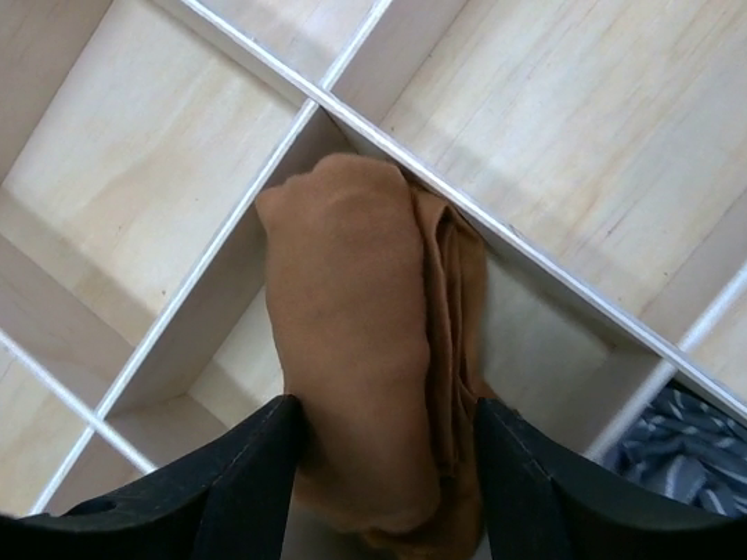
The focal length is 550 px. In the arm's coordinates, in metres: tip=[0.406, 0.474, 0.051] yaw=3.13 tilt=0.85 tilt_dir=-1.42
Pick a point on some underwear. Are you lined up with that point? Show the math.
Underwear: at (356, 318)
Spot straight below the gripper: (376, 398)
Offset right in the image ~ 0.000 m
Offset up in the image ~ 0.022 m
Image right, in the arm's axes = (cos(yaw), sin(yaw)) = (cos(3.13), sin(3.13)) = (-1.000, 0.012)
Image up, in the arm's axes = (-sin(yaw), cos(yaw)) = (-0.012, -1.000)
Move = offset right * image right + offset up * image up = 0.000 * (-1.000, 0.012) + 0.022 * (-0.012, -1.000) = (0.000, -0.022) m
Goal = tip + move = (0.406, 0.474) + (0.000, -0.022) = (0.406, 0.452) m
Distance to move = sqrt(0.000**2 + (-0.022)**2) = 0.022 m
Lined up (within 0.02 m)? 0.022 >= 0.02, so no
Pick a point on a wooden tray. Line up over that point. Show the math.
Wooden tray: at (155, 152)
Spot straight below the gripper: (376, 398)
Offset right in the image ~ -0.087 m
Offset up in the image ~ 0.080 m
Image right, in the arm's axes = (cos(yaw), sin(yaw)) = (cos(3.13), sin(3.13)) = (-1.000, 0.012)
Image up, in the arm's axes = (-sin(yaw), cos(yaw)) = (-0.012, -1.000)
Move = offset right * image right + offset up * image up = -0.087 * (-1.000, 0.012) + 0.080 * (-0.012, -1.000) = (0.086, -0.081) m
Goal = tip + move = (0.406, 0.474) + (0.086, -0.081) = (0.492, 0.393) m
Distance to move = sqrt(0.086**2 + (-0.081)**2) = 0.118 m
Lined up before moving (within 0.02 m)? 0.118 >= 0.02, so no
